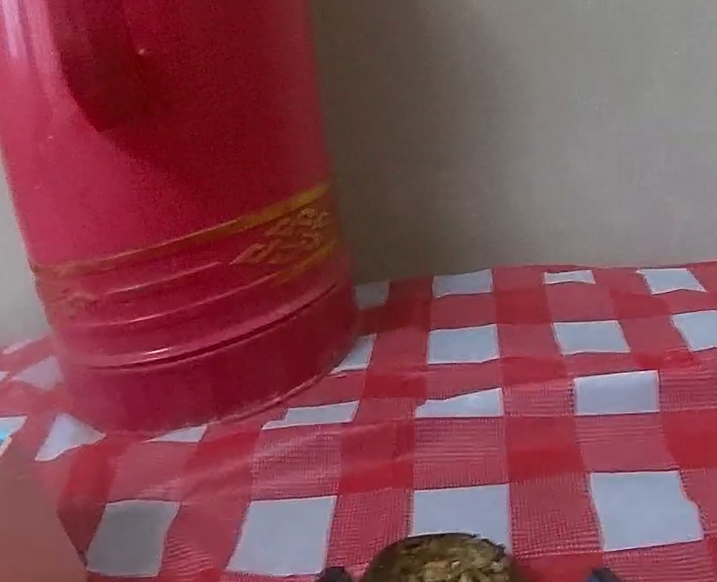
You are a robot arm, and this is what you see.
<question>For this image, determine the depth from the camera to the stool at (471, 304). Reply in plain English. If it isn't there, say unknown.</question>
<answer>unknown</answer>
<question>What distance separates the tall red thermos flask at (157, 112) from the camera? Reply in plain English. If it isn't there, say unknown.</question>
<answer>I'd estimate 8.5 in.</answer>
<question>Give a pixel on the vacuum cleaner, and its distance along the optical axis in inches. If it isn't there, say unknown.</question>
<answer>unknown</answer>
